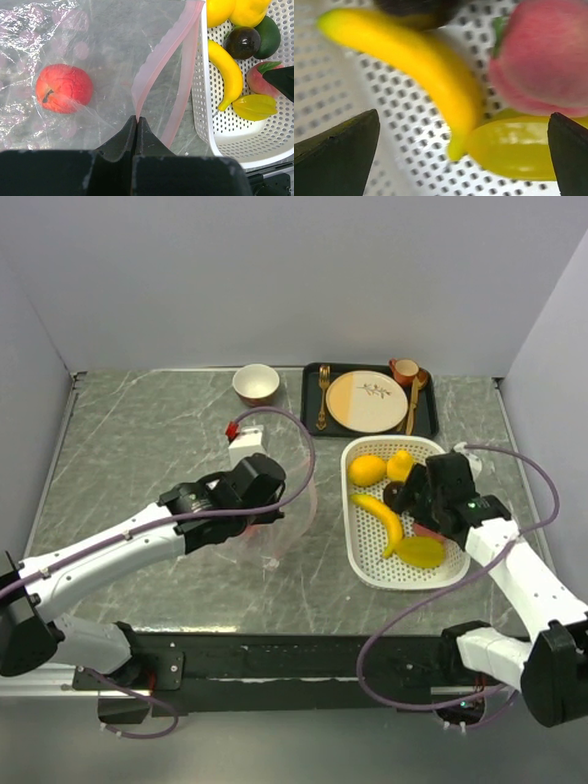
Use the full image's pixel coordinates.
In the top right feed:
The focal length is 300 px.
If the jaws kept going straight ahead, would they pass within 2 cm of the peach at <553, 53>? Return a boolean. False
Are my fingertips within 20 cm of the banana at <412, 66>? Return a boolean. True
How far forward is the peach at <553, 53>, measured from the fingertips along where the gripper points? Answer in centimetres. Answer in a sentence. I'd say 3 cm.
